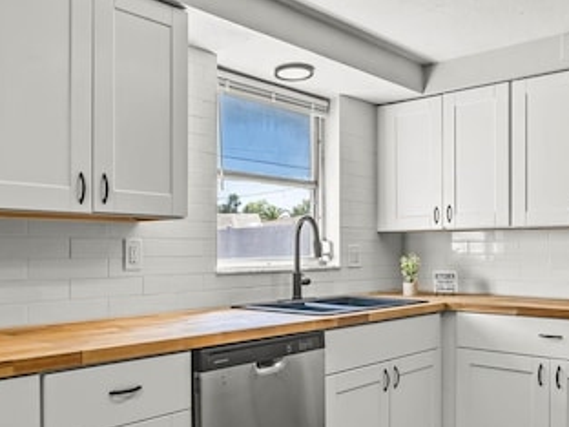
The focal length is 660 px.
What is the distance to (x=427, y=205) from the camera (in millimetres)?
4015

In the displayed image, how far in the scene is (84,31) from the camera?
2.34m

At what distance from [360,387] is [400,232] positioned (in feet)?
5.56

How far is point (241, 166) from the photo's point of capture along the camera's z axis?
3.56m

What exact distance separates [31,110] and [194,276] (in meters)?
1.18

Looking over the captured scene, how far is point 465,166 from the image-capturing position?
12.6ft

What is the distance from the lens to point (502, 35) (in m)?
3.49

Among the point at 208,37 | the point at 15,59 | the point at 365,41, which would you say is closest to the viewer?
the point at 15,59

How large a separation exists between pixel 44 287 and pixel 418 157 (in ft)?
7.95

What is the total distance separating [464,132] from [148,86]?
2060 mm

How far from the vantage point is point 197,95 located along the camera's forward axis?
318 cm

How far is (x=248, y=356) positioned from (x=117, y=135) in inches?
36.6

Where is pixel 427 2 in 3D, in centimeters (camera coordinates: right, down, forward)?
(66, -95, 307)

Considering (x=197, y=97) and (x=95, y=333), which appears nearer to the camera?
(x=95, y=333)

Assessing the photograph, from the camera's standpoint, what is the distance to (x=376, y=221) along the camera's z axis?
4.27 m

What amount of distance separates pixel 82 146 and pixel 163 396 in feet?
2.97

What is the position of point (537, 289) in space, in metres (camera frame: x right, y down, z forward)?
(1.49, 0.45, 3.79)

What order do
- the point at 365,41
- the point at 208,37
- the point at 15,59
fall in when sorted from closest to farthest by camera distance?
1. the point at 15,59
2. the point at 208,37
3. the point at 365,41

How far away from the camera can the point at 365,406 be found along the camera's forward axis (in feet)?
9.55

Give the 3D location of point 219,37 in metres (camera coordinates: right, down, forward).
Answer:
(-0.28, -0.77, 2.99)

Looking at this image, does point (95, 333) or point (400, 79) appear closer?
point (95, 333)

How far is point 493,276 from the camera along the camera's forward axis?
157 inches

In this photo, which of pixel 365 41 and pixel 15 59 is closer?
pixel 15 59
